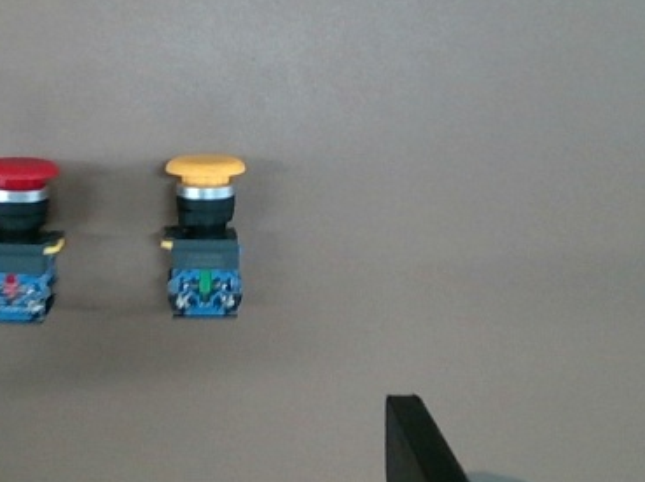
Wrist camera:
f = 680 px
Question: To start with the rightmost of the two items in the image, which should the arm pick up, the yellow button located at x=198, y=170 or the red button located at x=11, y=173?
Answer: the yellow button

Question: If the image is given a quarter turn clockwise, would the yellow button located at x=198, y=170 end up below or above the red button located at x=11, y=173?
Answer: below

